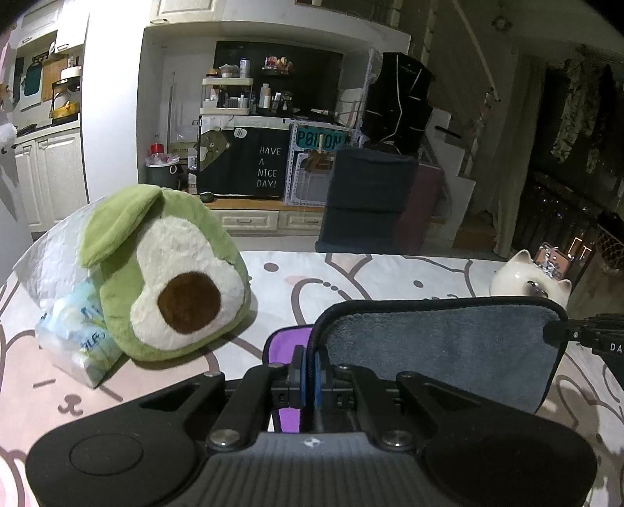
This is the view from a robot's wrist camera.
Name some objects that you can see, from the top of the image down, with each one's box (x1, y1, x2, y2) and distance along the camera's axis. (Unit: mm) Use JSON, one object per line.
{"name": "beige curtain", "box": [488, 55, 546, 258], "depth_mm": 2232}
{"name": "black letter board", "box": [197, 127, 289, 199], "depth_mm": 1798}
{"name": "dark gray chair", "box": [315, 147, 444, 255], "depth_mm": 1160}
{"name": "green avocado plush", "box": [78, 184, 250, 361], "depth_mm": 265}
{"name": "white cabinet", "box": [212, 210, 279, 232], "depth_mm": 2001}
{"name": "white cabinet", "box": [279, 211, 323, 232], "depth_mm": 2050}
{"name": "white cat figurine", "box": [489, 250, 572, 309], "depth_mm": 434}
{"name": "tissue pack", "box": [35, 278, 122, 388], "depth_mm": 212}
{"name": "purple cloth", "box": [268, 326, 312, 433], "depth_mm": 341}

